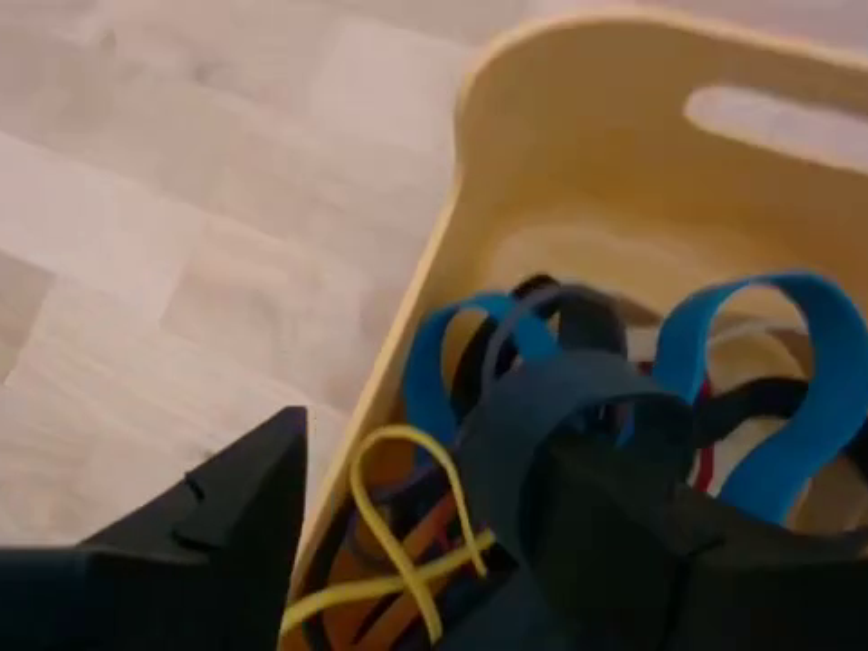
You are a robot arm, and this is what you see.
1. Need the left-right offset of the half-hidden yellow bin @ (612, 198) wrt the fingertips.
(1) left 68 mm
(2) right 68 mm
(2) right 68 mm
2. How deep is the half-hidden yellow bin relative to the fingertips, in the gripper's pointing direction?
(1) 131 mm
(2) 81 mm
(2) 81 mm
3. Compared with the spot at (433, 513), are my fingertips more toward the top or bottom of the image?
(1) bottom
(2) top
(2) top
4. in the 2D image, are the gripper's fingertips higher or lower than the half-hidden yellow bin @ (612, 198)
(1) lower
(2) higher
(1) lower
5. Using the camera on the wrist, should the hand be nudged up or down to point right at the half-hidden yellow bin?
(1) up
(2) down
(1) up
